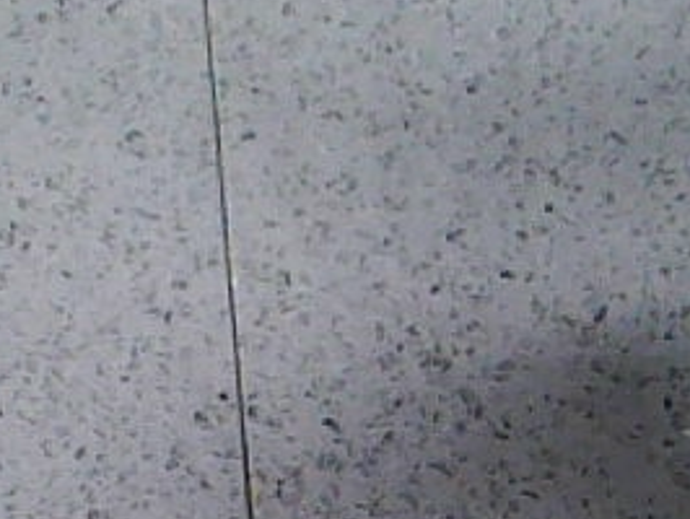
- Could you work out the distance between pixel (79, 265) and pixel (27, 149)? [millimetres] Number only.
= 29
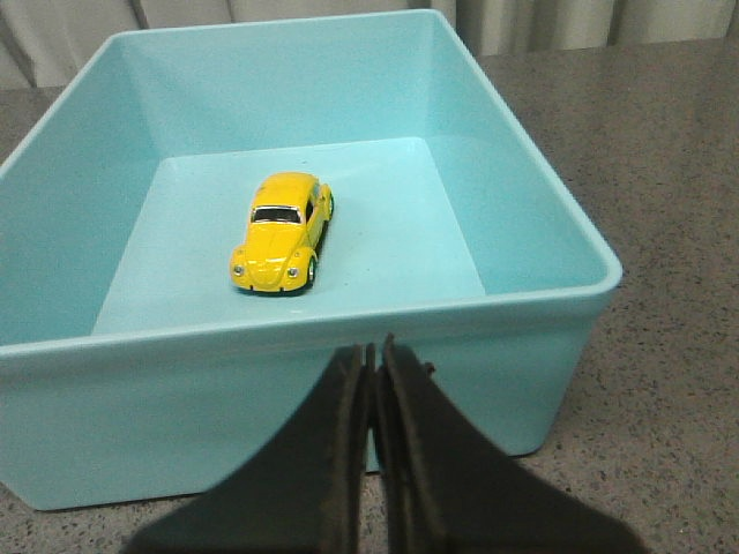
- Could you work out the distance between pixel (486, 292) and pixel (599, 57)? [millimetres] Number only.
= 419
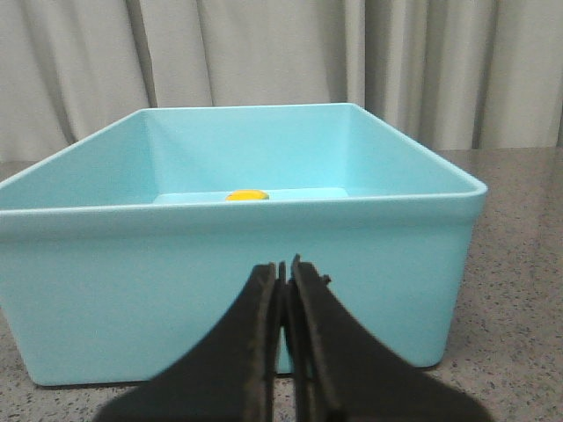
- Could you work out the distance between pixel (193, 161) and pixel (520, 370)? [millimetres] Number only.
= 372
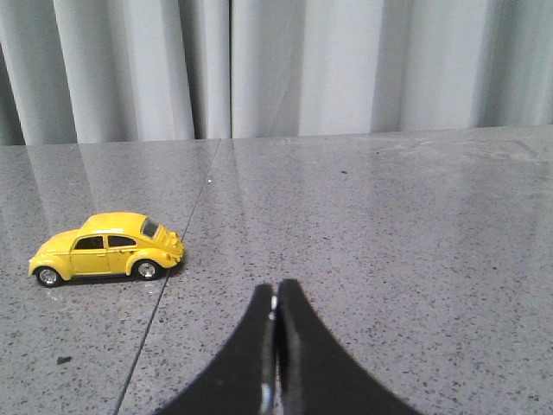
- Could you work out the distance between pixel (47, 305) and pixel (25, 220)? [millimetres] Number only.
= 169
